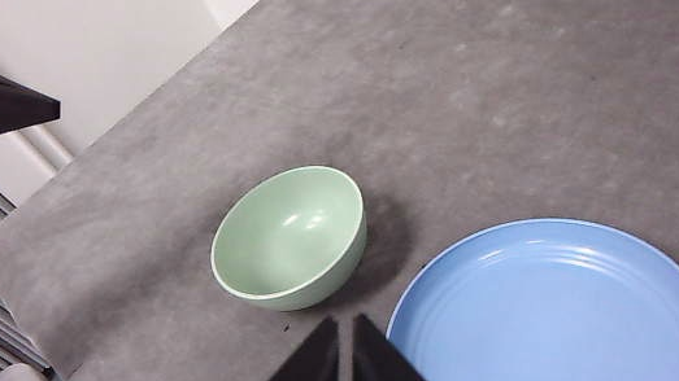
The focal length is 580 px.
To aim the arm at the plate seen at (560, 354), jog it 13.8 cm right and 15.8 cm down.
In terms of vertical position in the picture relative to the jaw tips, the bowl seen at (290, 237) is further up.
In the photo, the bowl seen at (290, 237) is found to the left of the gripper.
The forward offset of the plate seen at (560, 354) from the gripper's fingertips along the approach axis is 20.8 cm.
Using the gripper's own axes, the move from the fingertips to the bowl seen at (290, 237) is 4.8 cm left, 15.7 cm down and 37.8 cm forward.
